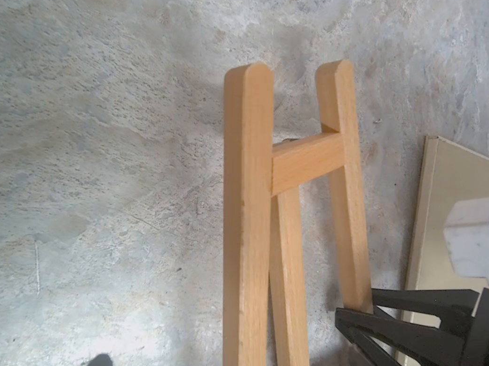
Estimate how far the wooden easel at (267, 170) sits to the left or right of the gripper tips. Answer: 15 mm to the right.
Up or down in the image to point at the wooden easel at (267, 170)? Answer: Up.
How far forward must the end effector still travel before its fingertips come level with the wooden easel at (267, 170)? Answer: 61 mm.
